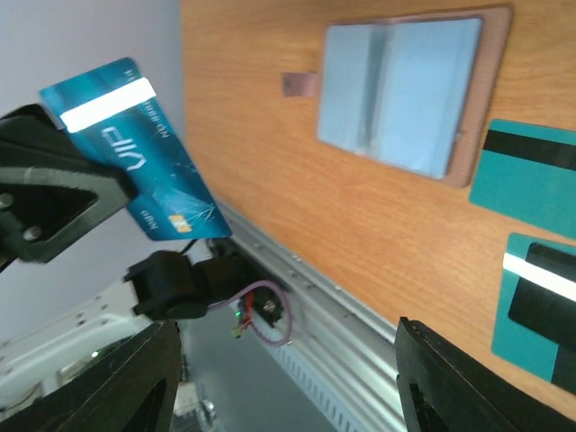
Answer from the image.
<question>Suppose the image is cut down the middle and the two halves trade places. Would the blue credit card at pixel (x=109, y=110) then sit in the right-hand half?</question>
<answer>Yes</answer>
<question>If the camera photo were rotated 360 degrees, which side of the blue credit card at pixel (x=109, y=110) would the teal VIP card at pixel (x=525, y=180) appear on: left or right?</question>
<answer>Right</answer>
